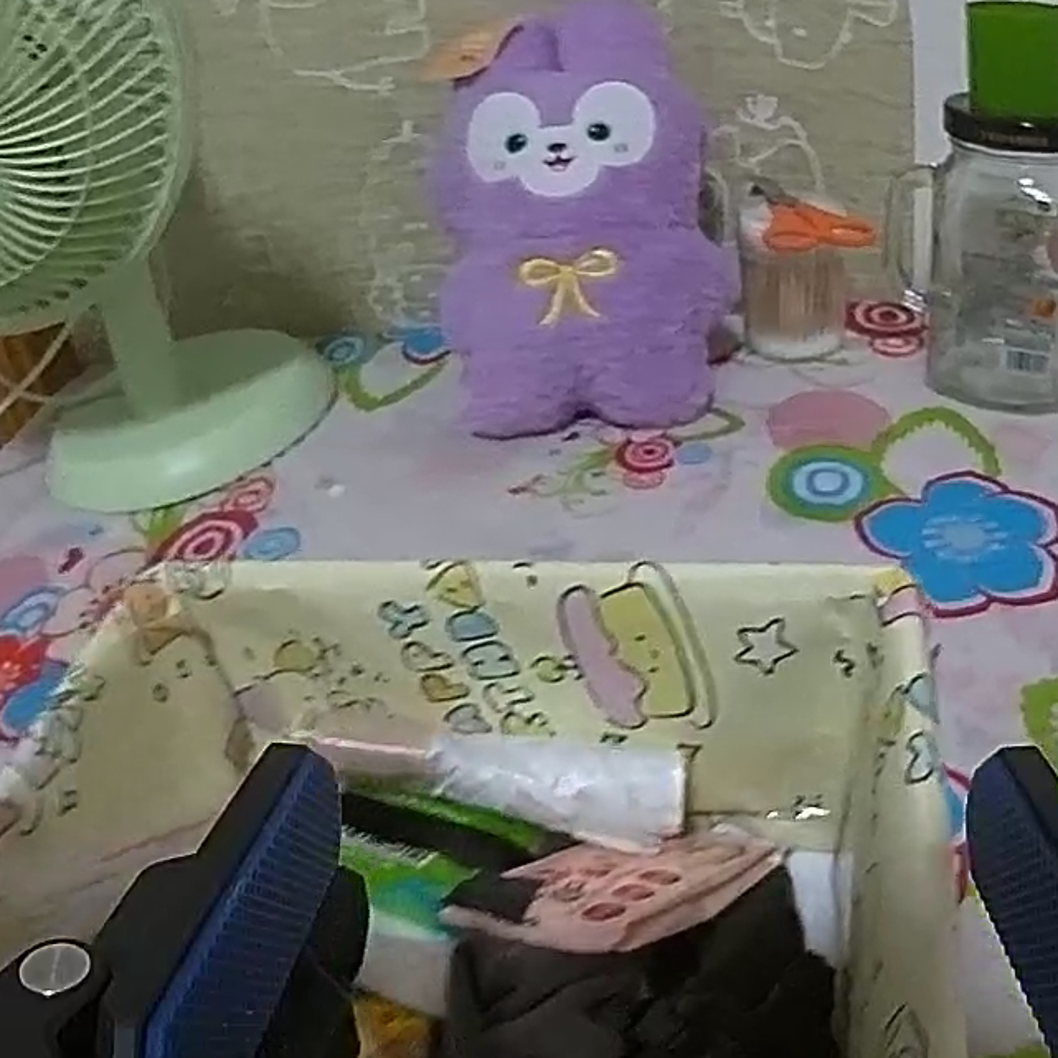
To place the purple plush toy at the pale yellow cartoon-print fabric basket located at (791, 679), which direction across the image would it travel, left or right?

right

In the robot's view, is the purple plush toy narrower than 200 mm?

yes

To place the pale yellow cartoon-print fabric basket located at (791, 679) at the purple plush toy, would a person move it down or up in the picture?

up

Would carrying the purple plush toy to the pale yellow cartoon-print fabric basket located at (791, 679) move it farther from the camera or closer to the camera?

closer

